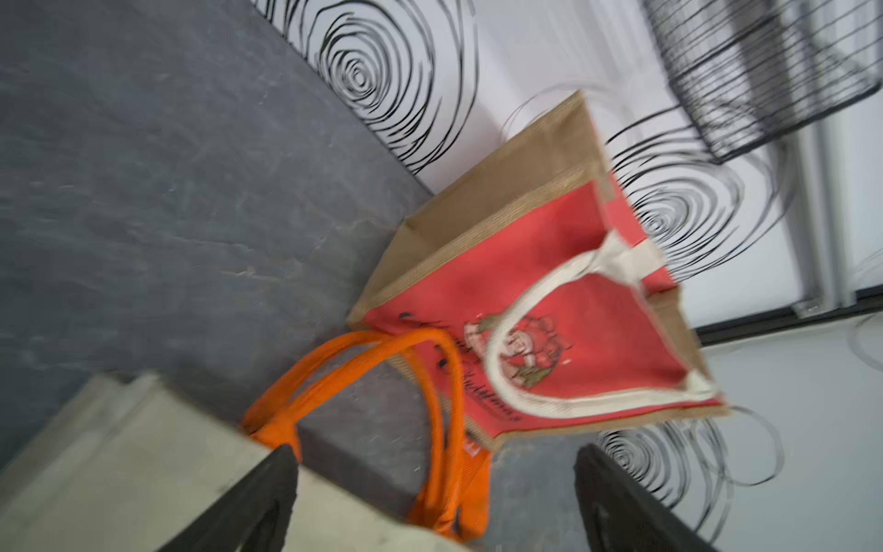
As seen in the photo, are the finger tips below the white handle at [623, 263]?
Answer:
yes
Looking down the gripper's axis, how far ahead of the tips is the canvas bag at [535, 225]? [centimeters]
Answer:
roughly 13.4 centimeters
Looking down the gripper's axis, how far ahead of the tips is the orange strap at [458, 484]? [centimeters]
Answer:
roughly 11.9 centimeters
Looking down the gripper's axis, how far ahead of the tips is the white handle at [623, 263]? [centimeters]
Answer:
roughly 10.8 centimeters
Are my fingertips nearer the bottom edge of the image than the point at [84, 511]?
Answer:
no
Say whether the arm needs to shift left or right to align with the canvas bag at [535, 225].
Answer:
right
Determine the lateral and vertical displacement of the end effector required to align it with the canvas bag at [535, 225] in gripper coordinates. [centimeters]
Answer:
right 6.3 centimeters and up 2.6 centimeters
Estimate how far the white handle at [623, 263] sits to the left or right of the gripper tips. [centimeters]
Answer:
right 11.2 centimeters
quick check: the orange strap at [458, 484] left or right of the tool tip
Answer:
right
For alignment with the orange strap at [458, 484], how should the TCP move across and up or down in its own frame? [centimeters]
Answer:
right 1.9 centimeters and down 21.0 centimeters
